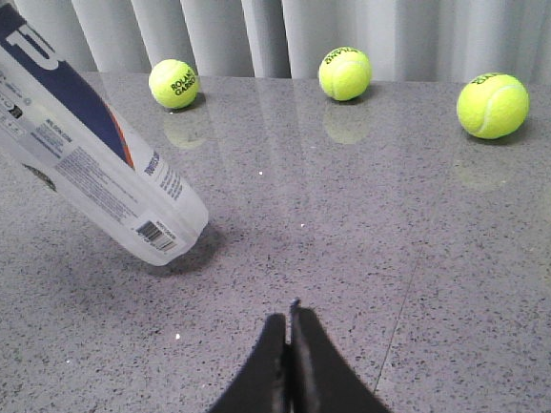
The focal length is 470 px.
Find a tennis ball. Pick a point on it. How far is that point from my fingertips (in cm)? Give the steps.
Where the fingertips would meet: at (294, 346), depth ≈ 11.7 cm
Tennis ball: at (494, 100), depth ≈ 45.8 cm
Forward = object depth − fingertip depth = 45.8 − 11.7 = 34.1 cm
Right of the fingertips ≈ 20.1 cm
Down from the fingertips ≈ -14.5 cm
Distance = √(forward² + right² + down²) = √(34.1² + 20.1² + (-14.5)²) = 42.2 cm
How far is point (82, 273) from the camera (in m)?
0.41
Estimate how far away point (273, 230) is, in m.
0.42
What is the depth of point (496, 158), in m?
0.47
